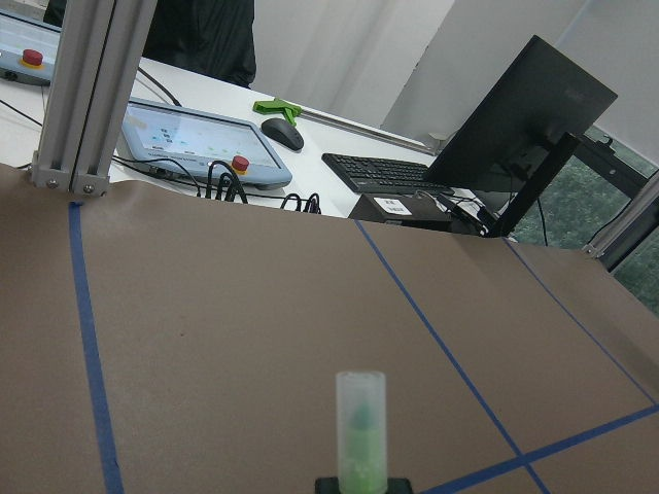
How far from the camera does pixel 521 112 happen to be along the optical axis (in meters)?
0.93

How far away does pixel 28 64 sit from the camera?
78.1 cm

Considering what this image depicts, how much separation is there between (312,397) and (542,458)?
278 millimetres

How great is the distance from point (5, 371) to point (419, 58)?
2.13 meters

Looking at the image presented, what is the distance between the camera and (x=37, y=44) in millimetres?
853

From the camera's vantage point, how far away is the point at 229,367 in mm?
414

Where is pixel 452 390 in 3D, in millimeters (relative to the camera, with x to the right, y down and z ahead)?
(138, 159, 536)

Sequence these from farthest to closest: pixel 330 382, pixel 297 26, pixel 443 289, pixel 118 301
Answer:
pixel 297 26 → pixel 443 289 → pixel 330 382 → pixel 118 301

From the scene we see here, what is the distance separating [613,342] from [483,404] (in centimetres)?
45.8

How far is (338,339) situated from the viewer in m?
0.51

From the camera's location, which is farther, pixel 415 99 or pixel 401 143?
pixel 415 99

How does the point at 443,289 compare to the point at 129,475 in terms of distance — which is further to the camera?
the point at 443,289

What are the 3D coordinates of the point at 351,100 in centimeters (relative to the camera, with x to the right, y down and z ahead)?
(11.4, -76.9, 246.9)

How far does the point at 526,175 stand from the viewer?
1151 mm

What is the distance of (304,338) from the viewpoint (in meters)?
0.49

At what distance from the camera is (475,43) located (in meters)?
2.20

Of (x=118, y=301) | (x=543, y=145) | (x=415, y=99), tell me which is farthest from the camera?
(x=415, y=99)

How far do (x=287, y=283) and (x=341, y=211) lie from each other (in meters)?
0.46

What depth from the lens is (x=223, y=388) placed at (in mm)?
395

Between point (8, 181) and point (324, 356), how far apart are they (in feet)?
1.14

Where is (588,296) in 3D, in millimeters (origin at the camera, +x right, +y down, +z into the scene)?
(530, 98, 977)

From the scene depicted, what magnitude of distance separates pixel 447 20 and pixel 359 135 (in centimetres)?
99.8

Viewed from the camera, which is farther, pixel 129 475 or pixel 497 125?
pixel 497 125
